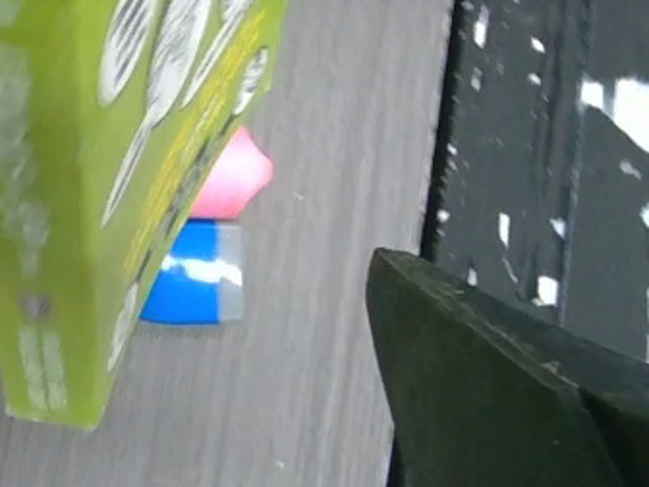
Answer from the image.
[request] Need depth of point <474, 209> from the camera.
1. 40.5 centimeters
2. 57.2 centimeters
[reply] 1
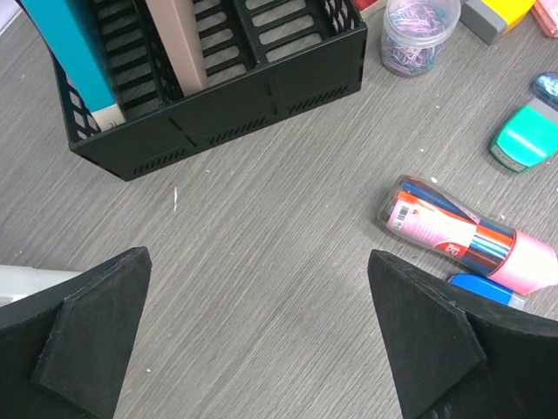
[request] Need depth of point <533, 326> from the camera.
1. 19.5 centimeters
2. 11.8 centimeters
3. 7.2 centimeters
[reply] 3
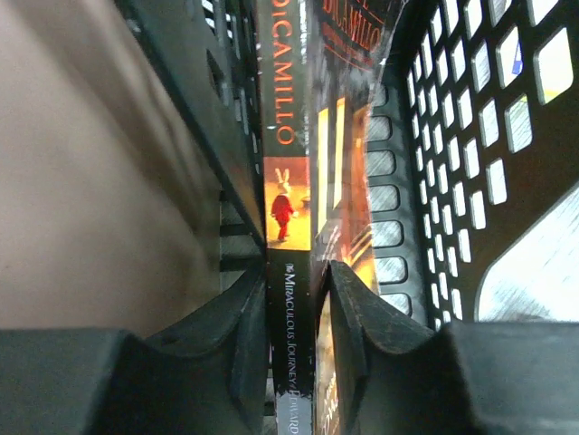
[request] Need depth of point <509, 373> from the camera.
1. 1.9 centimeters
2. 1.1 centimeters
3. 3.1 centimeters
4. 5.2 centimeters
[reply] 3
